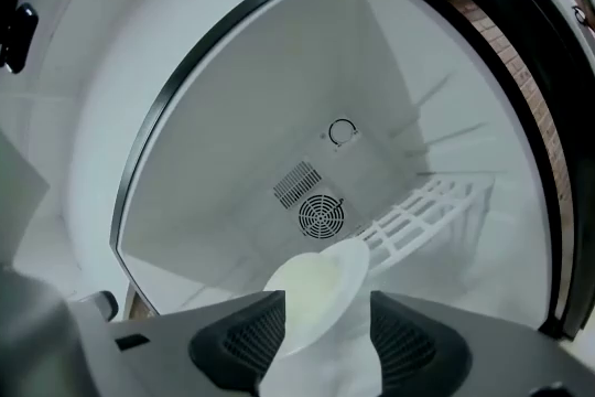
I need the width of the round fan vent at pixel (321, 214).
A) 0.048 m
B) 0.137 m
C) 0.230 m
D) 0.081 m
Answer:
D
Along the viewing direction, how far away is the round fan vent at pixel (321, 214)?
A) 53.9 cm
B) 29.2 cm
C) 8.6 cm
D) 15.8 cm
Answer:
B
